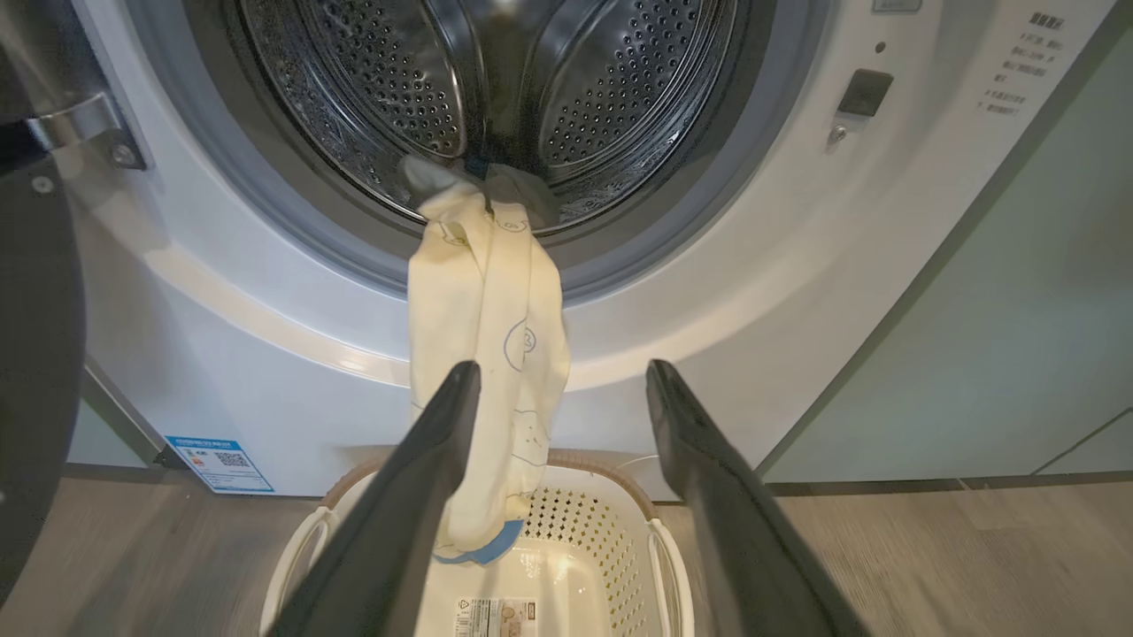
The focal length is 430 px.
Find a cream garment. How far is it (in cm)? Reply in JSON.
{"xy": [485, 290], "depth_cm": 28.8}
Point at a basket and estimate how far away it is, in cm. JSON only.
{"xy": [588, 576], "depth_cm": 47.2}
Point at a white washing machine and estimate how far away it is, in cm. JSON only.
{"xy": [765, 142], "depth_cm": 24.0}
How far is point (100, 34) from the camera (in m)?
0.187
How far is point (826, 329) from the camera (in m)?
0.321
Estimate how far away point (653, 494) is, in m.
0.503
